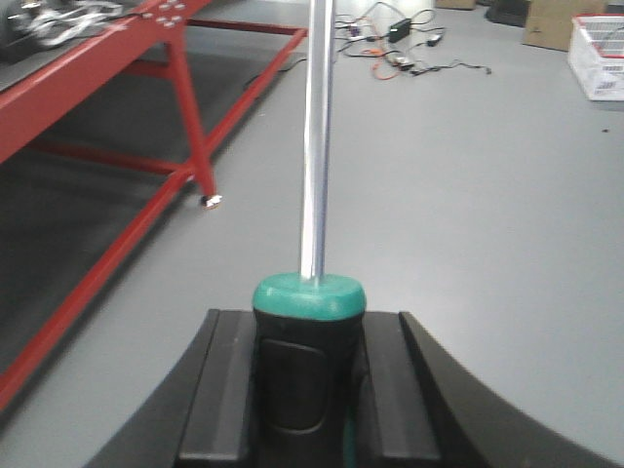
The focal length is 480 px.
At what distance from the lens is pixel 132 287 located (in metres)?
1.577

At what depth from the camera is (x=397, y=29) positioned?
2.805m

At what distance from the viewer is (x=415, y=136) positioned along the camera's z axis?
83.48 inches

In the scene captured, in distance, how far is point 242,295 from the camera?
152.6 cm

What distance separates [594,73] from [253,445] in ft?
8.759

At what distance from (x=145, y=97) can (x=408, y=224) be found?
155.4 centimetres

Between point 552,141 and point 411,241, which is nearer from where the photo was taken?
point 411,241

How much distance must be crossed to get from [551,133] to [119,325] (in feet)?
6.150

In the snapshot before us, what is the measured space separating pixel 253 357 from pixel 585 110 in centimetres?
253.6

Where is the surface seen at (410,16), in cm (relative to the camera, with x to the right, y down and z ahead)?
(63.5, -128.6, 308.3)

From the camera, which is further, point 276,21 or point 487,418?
point 276,21

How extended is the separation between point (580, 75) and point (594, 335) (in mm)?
1571

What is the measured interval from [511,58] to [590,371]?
1872mm

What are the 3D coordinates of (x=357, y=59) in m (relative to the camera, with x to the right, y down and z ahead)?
(0.255, -0.875, 2.671)

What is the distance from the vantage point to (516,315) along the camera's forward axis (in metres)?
1.426

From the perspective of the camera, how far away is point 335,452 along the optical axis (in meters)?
0.098

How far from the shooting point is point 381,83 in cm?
246.6

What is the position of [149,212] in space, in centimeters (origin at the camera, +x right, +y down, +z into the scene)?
(-55.2, -2.0, 165.3)

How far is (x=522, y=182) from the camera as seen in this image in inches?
73.36

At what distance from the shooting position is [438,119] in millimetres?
2211

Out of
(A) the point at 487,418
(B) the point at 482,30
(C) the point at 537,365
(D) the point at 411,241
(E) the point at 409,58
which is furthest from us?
(B) the point at 482,30

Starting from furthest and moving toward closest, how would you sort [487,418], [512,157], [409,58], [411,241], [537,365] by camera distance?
1. [409,58]
2. [512,157]
3. [411,241]
4. [537,365]
5. [487,418]

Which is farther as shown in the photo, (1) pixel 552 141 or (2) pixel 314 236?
(1) pixel 552 141
